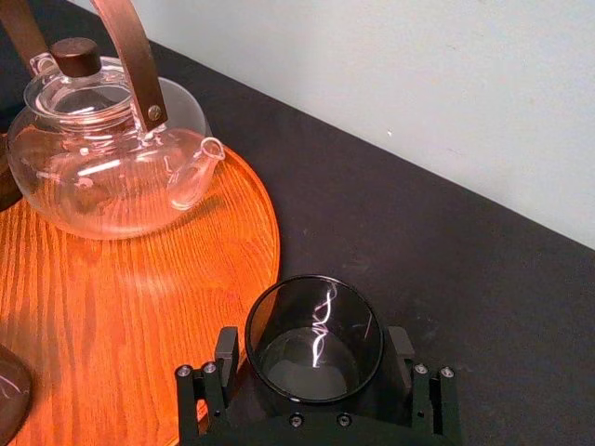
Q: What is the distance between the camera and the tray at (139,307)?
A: 242 mm
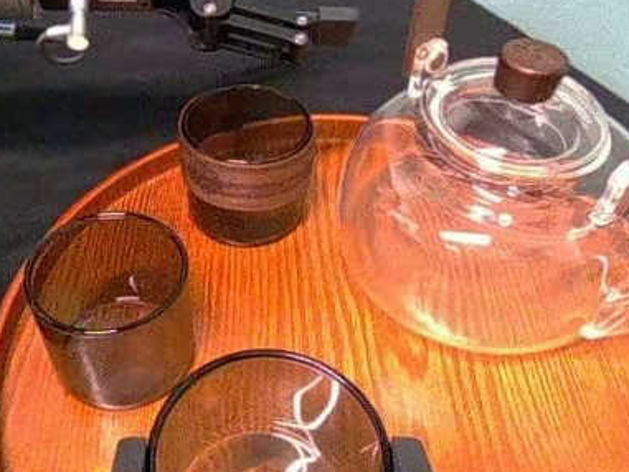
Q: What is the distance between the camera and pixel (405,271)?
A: 294 mm
